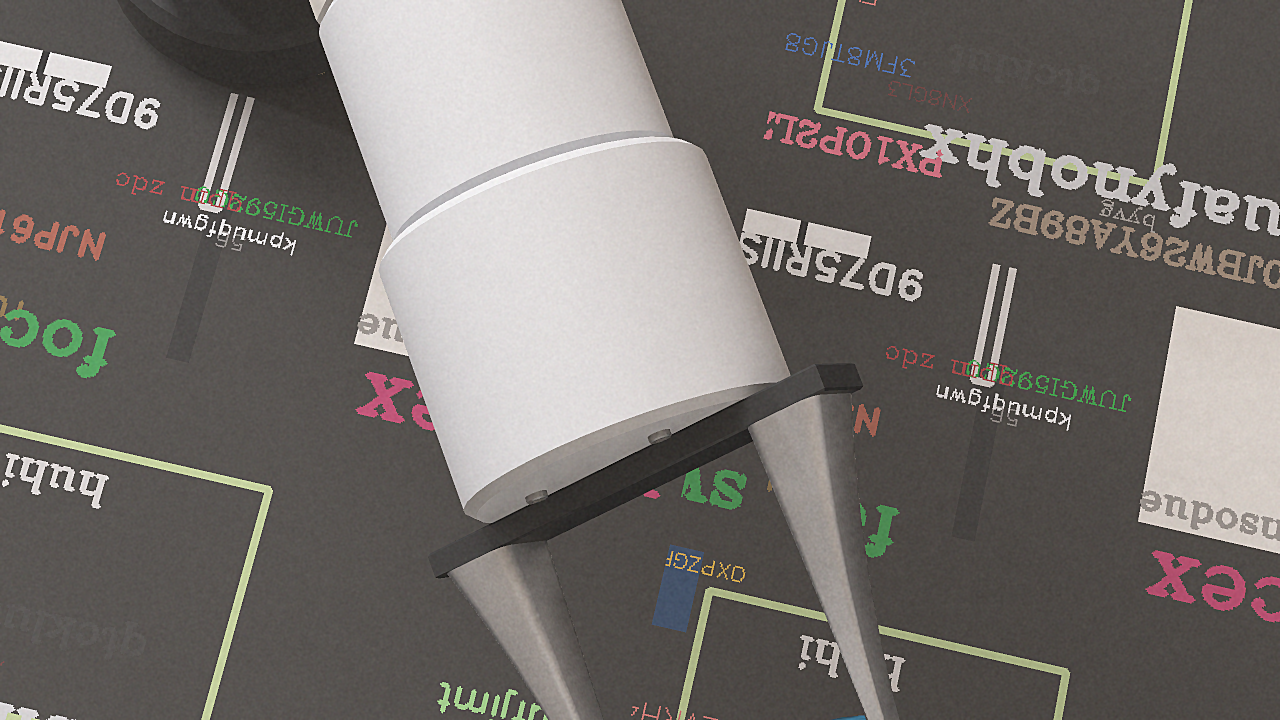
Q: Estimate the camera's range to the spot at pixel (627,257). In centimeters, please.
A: The spot at pixel (627,257) sits 61.2 centimetres from the camera.
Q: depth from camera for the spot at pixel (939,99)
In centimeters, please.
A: Relative to the camera, the spot at pixel (939,99) sits at a depth of 102.4 centimetres.
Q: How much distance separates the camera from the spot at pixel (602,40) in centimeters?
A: Looking through the camera, the spot at pixel (602,40) is about 63.6 centimetres away.
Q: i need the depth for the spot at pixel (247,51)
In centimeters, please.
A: In this image, the depth of the spot at pixel (247,51) is roughly 98.7 centimetres.
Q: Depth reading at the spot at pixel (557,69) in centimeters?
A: The camera is separated from the spot at pixel (557,69) by 62.7 centimetres.
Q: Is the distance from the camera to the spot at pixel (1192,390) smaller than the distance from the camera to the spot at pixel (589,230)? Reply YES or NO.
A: NO
